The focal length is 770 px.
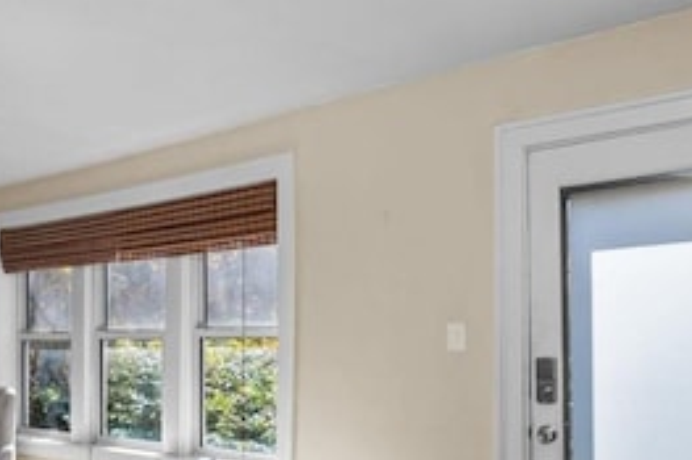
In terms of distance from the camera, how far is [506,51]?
11.3 feet

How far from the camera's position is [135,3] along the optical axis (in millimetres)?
2648

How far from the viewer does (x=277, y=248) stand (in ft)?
12.9

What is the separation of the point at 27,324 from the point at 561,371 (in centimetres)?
358

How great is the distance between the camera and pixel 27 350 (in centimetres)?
505

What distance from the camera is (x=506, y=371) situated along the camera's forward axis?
329 cm

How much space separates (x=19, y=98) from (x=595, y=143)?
95.4 inches

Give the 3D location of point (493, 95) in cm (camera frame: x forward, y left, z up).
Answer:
(350, -55, 52)

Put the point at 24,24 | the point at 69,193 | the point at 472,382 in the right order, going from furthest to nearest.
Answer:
the point at 69,193 → the point at 472,382 → the point at 24,24

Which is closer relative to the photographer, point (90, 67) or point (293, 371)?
point (90, 67)

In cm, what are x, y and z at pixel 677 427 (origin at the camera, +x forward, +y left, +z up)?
(306, -115, -73)

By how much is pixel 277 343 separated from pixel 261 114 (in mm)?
1150

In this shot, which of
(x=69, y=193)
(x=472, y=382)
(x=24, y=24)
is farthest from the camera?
(x=69, y=193)

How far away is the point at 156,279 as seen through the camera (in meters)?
4.53

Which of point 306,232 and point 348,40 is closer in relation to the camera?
point 348,40

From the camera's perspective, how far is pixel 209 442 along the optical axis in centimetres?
420

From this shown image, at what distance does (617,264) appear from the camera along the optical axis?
10.6ft

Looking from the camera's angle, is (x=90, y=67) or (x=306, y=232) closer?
(x=90, y=67)

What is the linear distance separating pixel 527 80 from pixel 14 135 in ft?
8.24

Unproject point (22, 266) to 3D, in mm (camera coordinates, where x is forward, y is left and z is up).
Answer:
(4901, 2186, -225)

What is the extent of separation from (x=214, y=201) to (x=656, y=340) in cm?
214

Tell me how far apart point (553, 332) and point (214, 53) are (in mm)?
1729

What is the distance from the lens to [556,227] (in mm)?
3320
